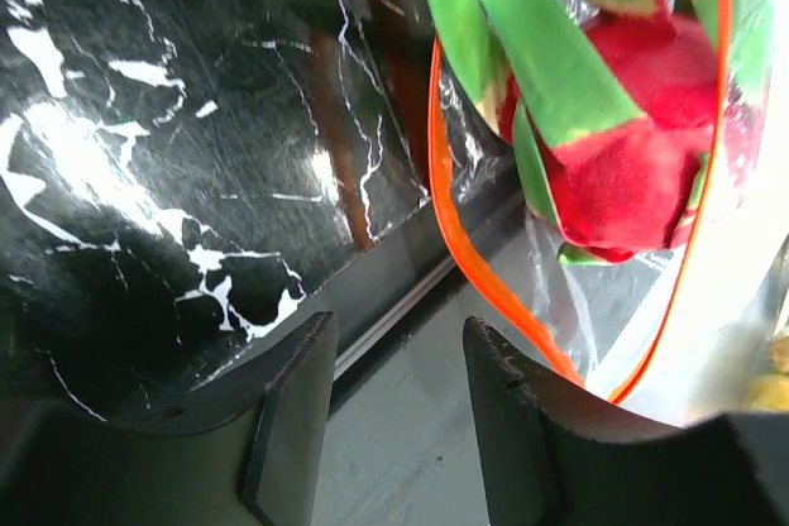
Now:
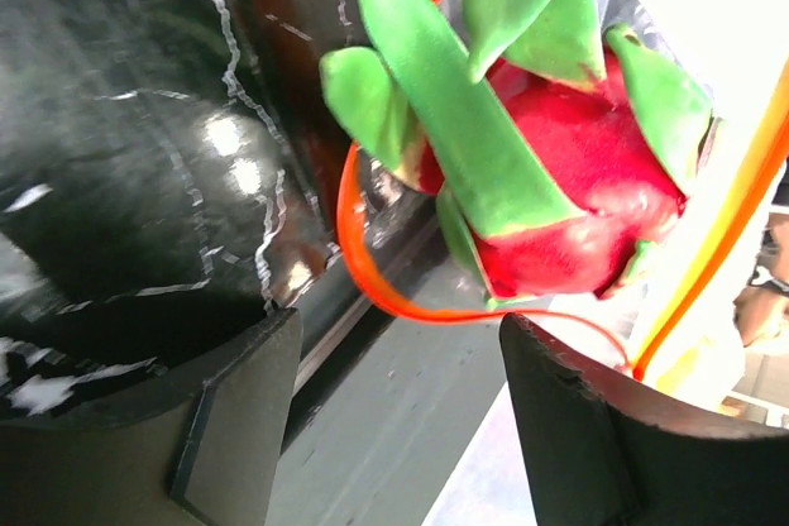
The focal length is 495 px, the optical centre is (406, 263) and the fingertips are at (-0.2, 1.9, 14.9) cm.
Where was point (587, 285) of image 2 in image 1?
[656, 216]
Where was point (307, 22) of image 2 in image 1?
out of view
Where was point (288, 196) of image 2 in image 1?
[386, 140]
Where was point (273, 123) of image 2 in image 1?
[374, 78]
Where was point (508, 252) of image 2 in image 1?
[575, 172]
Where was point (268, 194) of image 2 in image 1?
[371, 133]
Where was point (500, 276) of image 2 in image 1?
[569, 211]
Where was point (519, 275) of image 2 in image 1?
[587, 205]
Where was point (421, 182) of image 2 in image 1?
[501, 127]
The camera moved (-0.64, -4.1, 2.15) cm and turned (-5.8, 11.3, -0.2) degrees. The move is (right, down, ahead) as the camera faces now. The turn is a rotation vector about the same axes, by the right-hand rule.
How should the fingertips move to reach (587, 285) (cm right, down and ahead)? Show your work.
Same point in image 1: (656, 216)
Lens distortion: small
With the camera's turn undone = (656, 216) rotated by (5.8, -11.3, 0.2) degrees = (546, 171)
Shift in y = 171 - 285 = -114 px
Pixels from centre = 171 - 263 = -92 px
Depth = (focal length · move down - pixels from centre · move ahead) / shift = (495 · (-4.1) - (-92) · 2.15) / (-114) = (-2029.5 - (-197.8)) / (-114) = -1831.7 / (-114) = 16.1 cm
Right of the camera = (x - centre x) · depth / focal length = (587 - 406) · 16.1 / 495 = 5.9 cm
Down from the camera = (y - centre y) · depth / focal length = (285 - 263) · 16.1 / 495 = 0.7 cm
From the fingertips = (right, down, depth) - fingertips = (5.9, 0.7, 16.1) - (-0.2, 1.9, 14.9) = (6.1, -1.2, 1.2) cm
Between the fingers? no
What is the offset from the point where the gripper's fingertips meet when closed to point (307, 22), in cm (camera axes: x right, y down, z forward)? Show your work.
Same point in image 1: out of view, so can't triangulate
Depth by eye ≈ 13.2 cm
Right of the camera = (x - centre x) · depth / focal length = (307 - 406) · 13.2 / 495 = -2.6 cm
Down from the camera = (y - centre y) · depth / focal length = (22 - 263) · 13.2 / 495 = -6.4 cm
From the fingertips = (right, down, depth) - fingertips = (-2.6, -6.4, 13.2) - (-0.2, 1.9, 14.9) = (-2.4, -8.3, -1.7) cm
Between the fingers? no
